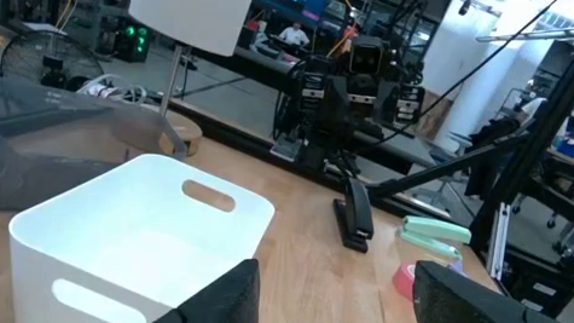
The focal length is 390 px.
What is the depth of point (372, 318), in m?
0.427
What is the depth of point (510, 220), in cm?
80.5
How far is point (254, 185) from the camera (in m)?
0.634
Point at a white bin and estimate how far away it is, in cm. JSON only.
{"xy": [121, 246], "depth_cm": 36.6}
